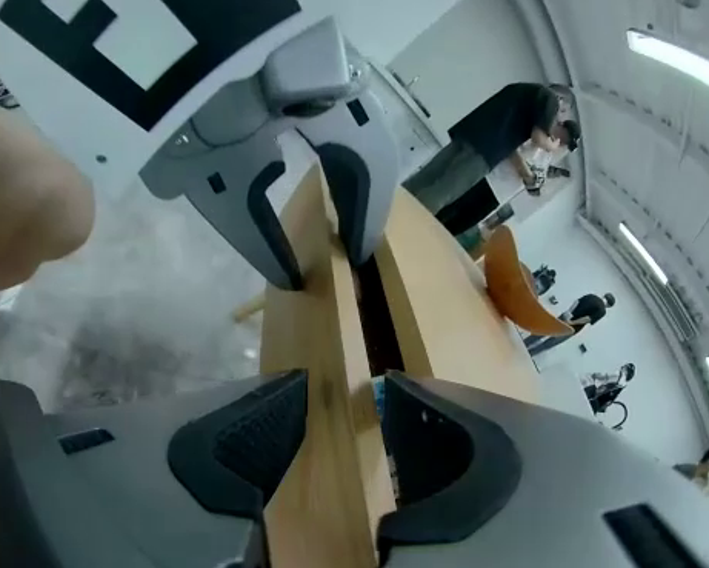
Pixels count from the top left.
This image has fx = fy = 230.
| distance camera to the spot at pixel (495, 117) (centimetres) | 100 |
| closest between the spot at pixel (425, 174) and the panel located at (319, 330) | panel located at (319, 330) |
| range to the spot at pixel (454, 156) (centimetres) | 120 |
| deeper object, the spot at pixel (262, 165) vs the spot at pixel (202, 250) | spot at pixel (202, 250) |
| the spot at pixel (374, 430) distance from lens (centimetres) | 11 |
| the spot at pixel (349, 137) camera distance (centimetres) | 9 |
